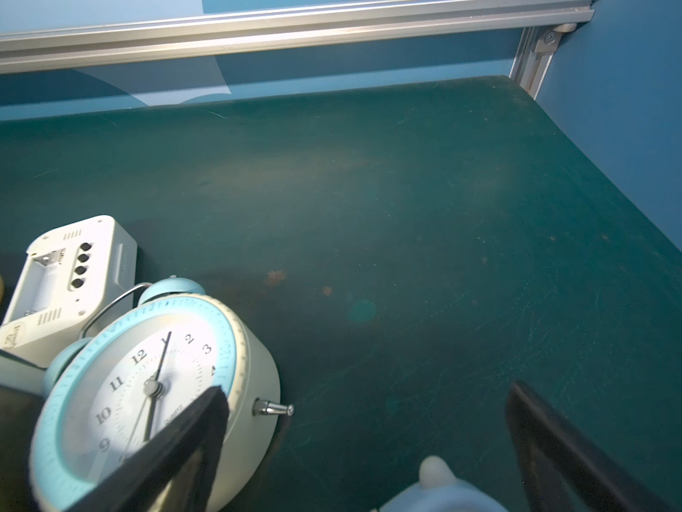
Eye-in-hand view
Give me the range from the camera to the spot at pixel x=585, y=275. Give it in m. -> 0.211 m from the camera.
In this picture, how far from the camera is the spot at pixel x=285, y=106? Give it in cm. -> 39.4 cm.
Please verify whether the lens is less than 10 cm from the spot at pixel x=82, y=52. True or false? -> False.
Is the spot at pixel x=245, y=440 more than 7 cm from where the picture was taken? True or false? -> True.
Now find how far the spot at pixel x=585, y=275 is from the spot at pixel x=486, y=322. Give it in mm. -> It comes to 94 mm.
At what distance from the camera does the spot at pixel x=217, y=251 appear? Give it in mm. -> It's roughly 246 mm from the lens.
